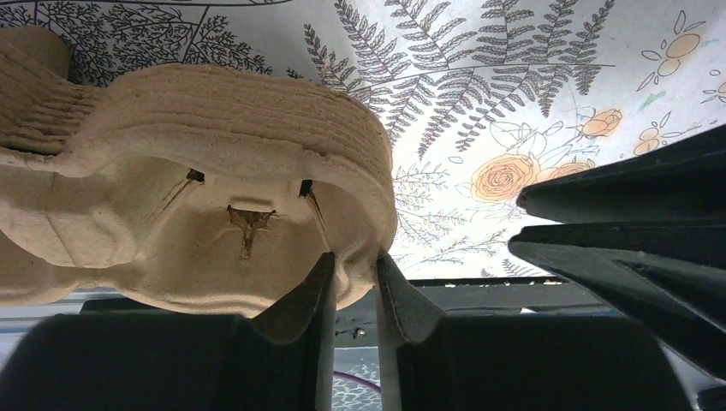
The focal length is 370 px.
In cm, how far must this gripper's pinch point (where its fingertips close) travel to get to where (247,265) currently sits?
5.1

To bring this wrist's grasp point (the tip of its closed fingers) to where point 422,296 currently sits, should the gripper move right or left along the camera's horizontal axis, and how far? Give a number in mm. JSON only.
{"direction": "right", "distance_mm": 17}

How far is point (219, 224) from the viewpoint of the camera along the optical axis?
166 mm

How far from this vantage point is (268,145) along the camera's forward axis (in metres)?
0.10

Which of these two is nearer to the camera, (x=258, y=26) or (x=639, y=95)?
(x=258, y=26)

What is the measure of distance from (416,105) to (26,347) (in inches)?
6.62

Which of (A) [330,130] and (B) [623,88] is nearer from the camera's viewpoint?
(A) [330,130]

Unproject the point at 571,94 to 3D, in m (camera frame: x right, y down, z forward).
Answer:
(0.101, -0.056, 0.178)

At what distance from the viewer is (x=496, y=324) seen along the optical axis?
3.4 centimetres

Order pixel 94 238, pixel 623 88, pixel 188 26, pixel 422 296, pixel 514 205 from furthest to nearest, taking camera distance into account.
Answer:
pixel 514 205 > pixel 623 88 > pixel 188 26 > pixel 94 238 > pixel 422 296

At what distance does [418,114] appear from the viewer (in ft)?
0.60

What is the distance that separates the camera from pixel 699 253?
92mm

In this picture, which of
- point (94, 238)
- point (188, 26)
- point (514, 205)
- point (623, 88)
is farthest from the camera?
point (514, 205)

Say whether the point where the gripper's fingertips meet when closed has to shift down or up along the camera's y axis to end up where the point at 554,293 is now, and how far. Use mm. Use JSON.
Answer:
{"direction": "down", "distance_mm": 58}

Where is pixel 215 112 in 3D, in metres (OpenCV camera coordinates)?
(-0.041, -0.026, 0.100)

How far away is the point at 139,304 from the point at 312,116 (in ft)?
0.89

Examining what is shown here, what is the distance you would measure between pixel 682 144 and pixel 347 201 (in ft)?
0.34

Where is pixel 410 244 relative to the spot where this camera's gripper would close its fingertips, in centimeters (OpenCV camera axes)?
(3.5, 0.6, 11.5)

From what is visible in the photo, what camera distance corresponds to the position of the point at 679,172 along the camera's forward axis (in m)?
0.11

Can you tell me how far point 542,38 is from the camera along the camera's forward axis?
0.513 feet

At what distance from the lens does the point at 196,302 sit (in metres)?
0.15

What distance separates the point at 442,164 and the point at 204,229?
12.9cm

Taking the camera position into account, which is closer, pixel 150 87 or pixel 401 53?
pixel 150 87

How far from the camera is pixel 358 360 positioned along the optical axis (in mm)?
423

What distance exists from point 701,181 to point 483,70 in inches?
3.65

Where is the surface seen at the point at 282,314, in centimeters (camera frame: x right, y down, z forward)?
(-1.8, 2.4, 8.3)

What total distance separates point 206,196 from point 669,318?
0.18 m
